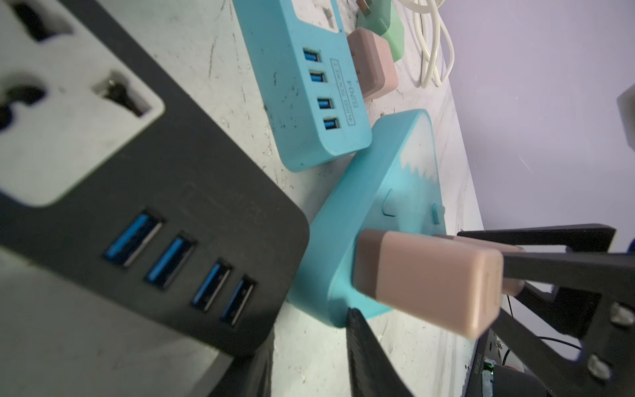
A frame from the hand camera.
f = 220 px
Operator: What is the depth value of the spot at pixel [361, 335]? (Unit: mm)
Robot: about 77 mm
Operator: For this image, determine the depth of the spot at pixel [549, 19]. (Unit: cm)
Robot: about 38.2 cm
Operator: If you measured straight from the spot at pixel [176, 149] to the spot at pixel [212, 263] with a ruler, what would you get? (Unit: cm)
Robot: about 3.1 cm
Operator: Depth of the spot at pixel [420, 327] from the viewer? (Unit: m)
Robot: about 0.203 m
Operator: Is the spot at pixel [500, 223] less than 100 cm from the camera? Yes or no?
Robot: yes
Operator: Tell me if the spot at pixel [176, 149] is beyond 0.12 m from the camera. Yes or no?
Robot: no
